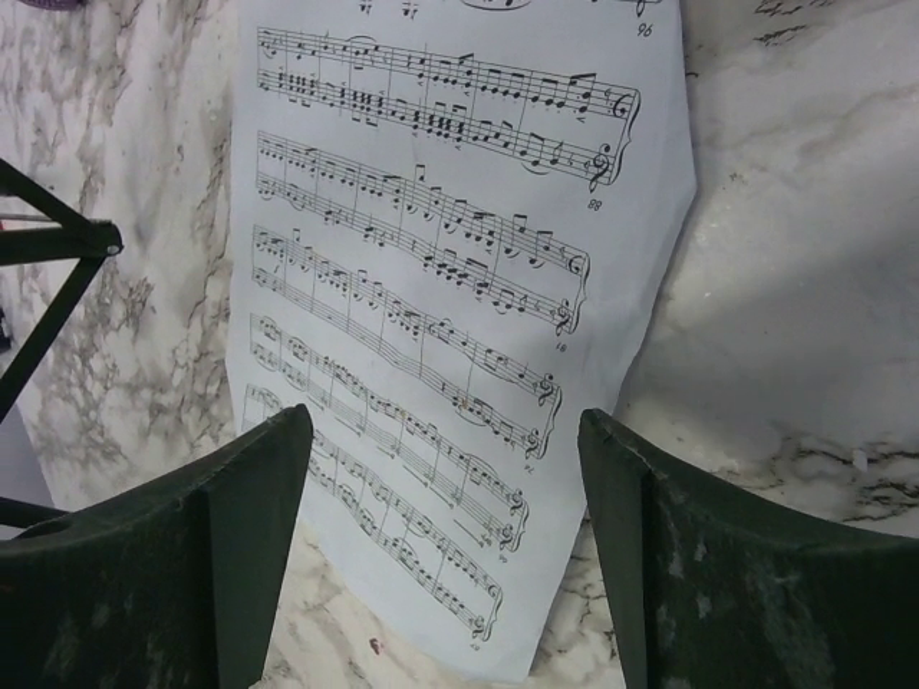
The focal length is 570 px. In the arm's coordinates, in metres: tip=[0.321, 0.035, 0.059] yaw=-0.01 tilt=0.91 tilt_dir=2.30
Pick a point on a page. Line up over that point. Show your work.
Page: at (464, 180)
Where the gripper would land: (534, 384)
Gap right in the image ≈ -0.025 m
Gap up in the image ≈ 0.064 m
Image right, in the arm's axes = (cos(yaw), sin(yaw)) = (cos(-0.01), sin(-0.01)) = (1.000, -0.010)
Image up, in the arm's axes = (-sin(yaw), cos(yaw)) = (0.010, 1.000)
Move = gap right × image right + gap up × image up = -0.025 × (1.000, -0.010) + 0.064 × (0.010, 1.000) = (-0.024, 0.064) m
New position = tip + move = (0.321, 0.035) + (-0.024, 0.064) = (0.297, 0.099) m
Length of the move = √((-0.024)² + 0.064²) = 0.068 m
Lined up before the move (within 0.02 m)? 0.068 ≥ 0.02, so no
